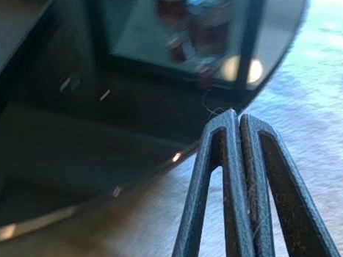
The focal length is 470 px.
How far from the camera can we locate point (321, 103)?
1.051m

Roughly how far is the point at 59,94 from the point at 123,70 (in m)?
0.071

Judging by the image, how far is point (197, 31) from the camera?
547mm

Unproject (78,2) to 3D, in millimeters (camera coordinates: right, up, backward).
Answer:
(-111, 150, -579)

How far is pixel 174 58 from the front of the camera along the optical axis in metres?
0.523

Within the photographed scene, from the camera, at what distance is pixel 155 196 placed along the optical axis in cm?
91.8

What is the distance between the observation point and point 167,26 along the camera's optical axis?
554 millimetres

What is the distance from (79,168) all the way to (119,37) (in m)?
0.177

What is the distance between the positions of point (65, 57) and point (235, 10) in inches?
8.13

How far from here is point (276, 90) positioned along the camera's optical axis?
107.1cm

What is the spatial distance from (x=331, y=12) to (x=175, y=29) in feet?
2.681

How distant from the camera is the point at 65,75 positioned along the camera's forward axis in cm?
50.8

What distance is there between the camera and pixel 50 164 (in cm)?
44.1

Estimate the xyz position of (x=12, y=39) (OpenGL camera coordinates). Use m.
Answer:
(-0.172, 0.096, -0.531)

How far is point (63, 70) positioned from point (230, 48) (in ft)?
0.602

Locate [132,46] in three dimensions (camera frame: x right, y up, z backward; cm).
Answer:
(-4.3, 9.0, -53.5)

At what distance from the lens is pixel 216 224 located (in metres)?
0.880

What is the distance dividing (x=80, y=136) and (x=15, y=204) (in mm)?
87
